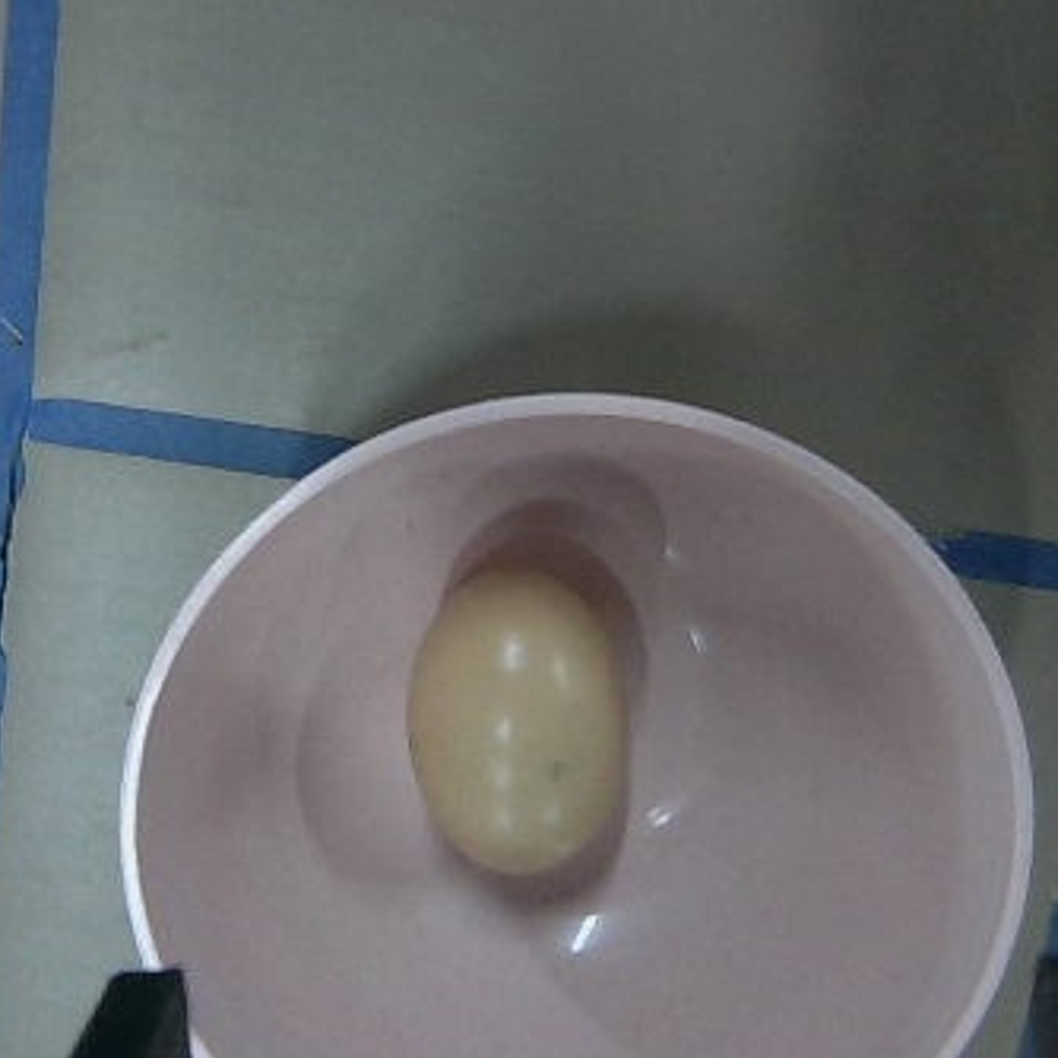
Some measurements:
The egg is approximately 1.6 in in width.
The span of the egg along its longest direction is 2.3 in.
